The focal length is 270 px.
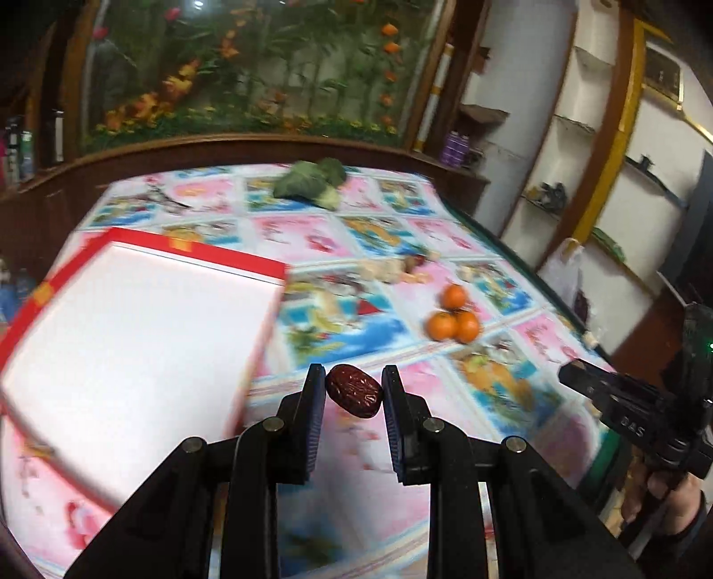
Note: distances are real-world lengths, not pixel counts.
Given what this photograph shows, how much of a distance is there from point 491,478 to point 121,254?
37.3cm

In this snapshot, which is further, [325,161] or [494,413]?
[325,161]

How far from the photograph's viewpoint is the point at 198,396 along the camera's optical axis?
0.525ft

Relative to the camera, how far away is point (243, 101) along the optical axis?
2.913ft

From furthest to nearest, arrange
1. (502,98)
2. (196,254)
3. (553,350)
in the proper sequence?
(502,98) > (553,350) > (196,254)

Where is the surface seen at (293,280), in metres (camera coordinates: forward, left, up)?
(0.285, 0.063, 0.022)

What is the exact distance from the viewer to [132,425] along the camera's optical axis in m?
0.124

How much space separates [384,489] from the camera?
14.7 centimetres

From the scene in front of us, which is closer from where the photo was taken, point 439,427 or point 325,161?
point 439,427

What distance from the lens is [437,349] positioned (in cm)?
25.7

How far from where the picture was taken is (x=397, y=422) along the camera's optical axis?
0.078 meters

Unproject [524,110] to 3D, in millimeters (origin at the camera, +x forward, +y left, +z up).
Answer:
(1086, -1009, 1127)

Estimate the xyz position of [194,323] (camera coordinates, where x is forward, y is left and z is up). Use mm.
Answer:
(204, 134, -18)

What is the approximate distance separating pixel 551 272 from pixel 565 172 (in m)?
0.622

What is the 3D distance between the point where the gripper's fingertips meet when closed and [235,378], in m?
0.100

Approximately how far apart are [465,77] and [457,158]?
1.686 feet

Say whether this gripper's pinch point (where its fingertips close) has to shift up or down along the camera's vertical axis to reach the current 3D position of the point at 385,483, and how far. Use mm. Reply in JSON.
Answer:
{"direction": "down", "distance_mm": 84}

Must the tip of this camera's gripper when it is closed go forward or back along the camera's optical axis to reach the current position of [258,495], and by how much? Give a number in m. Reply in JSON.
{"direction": "back", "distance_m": 0.084}

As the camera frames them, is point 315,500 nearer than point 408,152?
Yes

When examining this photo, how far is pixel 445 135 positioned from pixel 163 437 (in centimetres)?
169.8

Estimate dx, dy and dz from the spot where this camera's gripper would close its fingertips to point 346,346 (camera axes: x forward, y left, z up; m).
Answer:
(0.105, 0.006, -0.004)

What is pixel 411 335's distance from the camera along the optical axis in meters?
0.264

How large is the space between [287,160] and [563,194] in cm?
134.7

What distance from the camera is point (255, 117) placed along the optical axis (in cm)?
95.3

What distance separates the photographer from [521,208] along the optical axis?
1.142 meters

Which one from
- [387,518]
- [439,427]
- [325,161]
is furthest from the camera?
[325,161]

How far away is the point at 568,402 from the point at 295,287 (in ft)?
1.104
